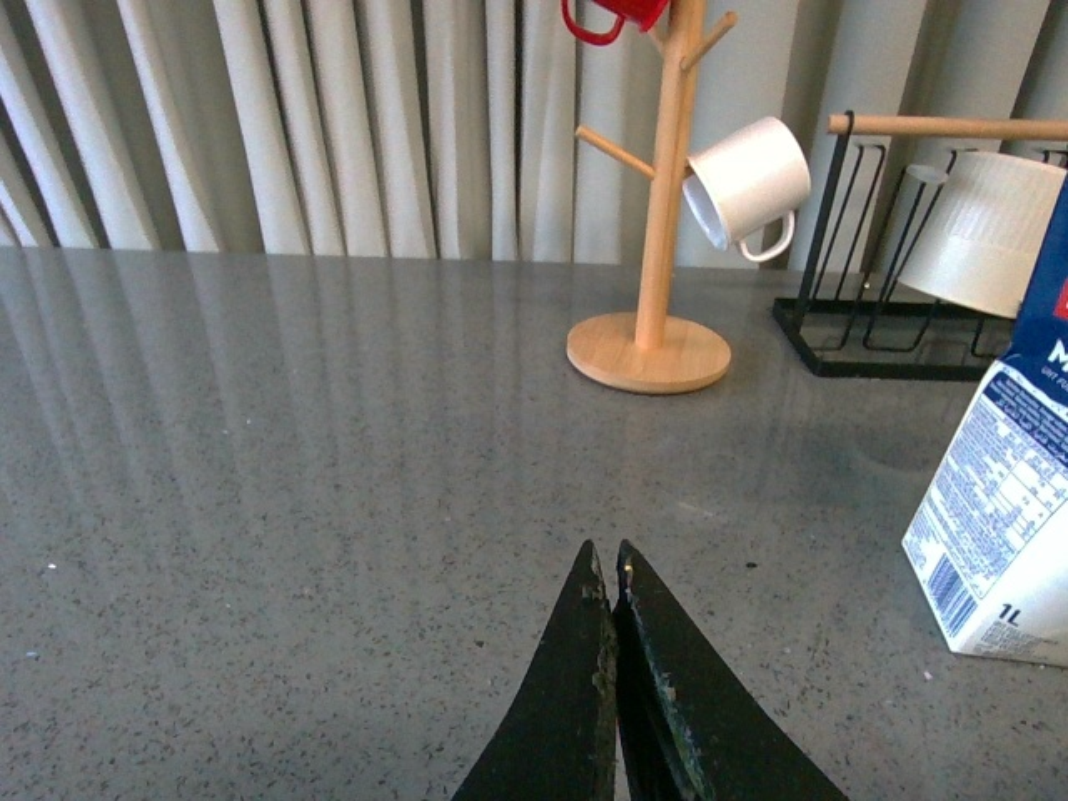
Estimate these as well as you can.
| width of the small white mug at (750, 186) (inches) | 3 |
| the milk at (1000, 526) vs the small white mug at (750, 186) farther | small white mug |
